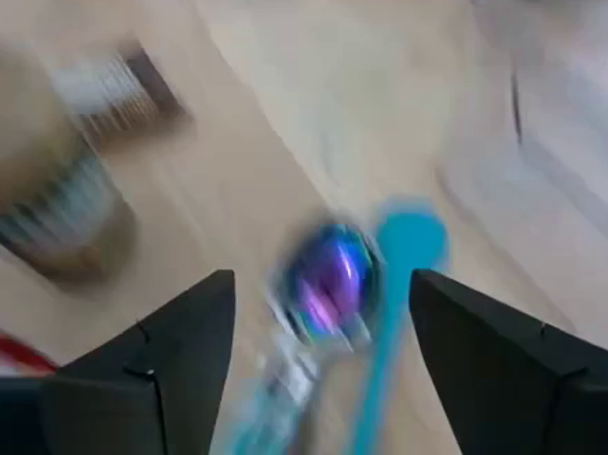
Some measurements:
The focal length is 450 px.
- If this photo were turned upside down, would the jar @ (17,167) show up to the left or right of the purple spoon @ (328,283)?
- Right
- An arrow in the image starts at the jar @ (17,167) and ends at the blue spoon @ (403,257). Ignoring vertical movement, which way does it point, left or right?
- Right
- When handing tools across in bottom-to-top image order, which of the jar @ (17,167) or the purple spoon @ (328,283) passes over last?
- The jar
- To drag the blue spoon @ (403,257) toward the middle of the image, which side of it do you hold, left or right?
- Left
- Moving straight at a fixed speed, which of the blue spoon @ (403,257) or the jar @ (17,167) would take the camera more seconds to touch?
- The blue spoon
